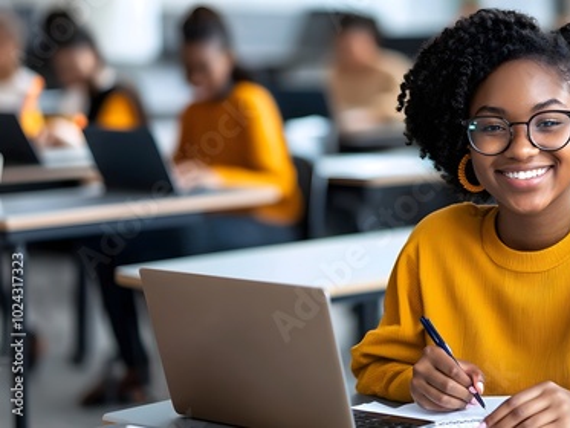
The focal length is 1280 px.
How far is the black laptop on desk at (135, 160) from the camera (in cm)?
362.3
